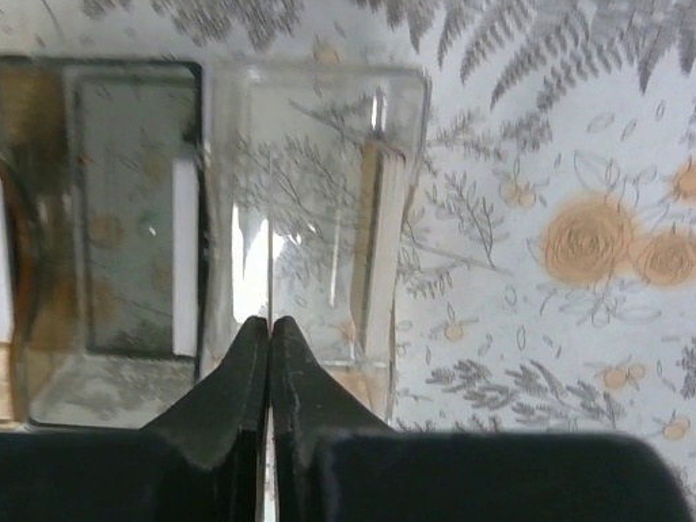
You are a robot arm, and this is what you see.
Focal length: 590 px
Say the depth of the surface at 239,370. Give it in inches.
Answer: 3.9in
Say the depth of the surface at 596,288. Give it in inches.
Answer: 12.2in
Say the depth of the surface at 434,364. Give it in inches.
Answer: 12.6in
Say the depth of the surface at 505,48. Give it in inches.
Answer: 10.7in
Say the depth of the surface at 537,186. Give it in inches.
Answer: 11.5in
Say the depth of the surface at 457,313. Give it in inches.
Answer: 12.2in
